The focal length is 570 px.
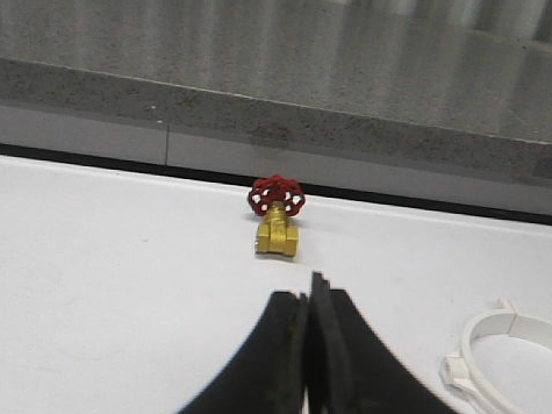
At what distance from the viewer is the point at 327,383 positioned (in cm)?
9.1

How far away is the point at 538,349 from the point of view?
43.5 centimetres

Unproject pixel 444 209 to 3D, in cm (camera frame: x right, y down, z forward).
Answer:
(18.4, 0.3, 61.2)

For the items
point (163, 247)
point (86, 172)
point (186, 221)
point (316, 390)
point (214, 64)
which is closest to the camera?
point (316, 390)

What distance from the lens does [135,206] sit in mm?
518

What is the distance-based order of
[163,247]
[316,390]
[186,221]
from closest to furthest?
1. [316,390]
2. [163,247]
3. [186,221]

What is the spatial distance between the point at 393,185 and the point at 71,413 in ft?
1.262

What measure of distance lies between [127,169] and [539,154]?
415 millimetres

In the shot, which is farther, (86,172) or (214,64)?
(214,64)

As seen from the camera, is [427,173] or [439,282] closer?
[439,282]

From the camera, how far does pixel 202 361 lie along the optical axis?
1.218ft

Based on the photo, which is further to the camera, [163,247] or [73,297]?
[163,247]

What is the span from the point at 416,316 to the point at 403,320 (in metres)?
0.013

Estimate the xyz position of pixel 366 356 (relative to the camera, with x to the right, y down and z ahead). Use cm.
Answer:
(1.5, 2.4, 9.1)

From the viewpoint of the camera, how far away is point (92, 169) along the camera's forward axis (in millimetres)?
564

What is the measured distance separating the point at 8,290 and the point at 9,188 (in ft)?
0.458

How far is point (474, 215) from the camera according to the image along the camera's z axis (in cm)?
61.8

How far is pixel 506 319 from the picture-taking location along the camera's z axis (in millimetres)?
436

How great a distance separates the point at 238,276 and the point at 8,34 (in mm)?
338

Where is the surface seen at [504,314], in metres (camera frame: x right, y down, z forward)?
(0.176, 0.083, 0.434)

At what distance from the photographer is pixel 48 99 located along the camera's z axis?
1.748ft

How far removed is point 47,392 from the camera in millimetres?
334

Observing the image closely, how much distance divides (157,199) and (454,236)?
29.2cm
